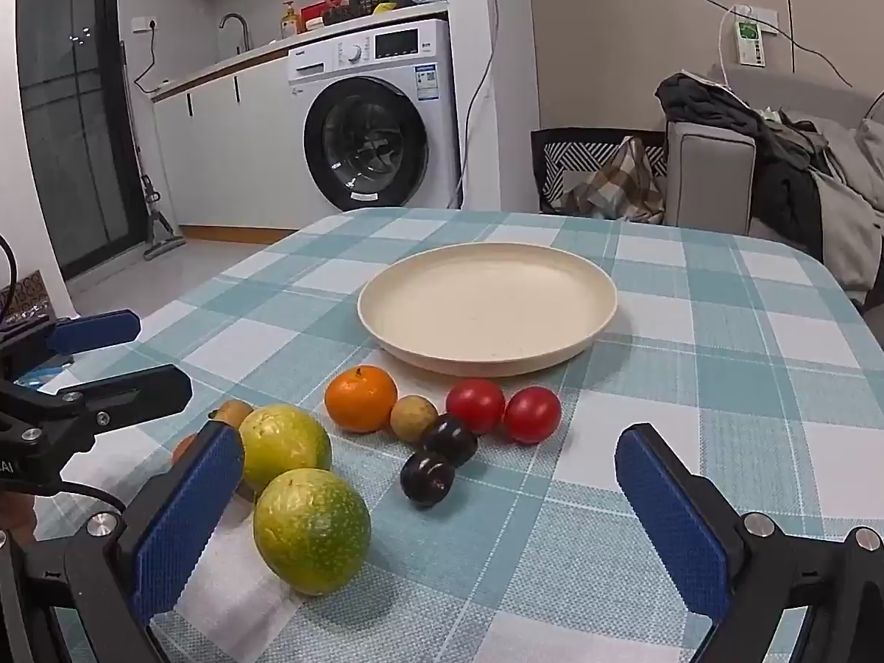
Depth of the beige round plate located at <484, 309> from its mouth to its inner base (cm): 2.4cm
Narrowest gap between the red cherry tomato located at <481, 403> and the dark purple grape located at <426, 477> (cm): 3.2cm
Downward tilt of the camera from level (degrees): 31°
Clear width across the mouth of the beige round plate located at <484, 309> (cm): 18.9cm
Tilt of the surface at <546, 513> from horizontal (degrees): 0°
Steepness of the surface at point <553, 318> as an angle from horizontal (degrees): 1°
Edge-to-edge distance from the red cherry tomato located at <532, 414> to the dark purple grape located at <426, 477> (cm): 3.9cm
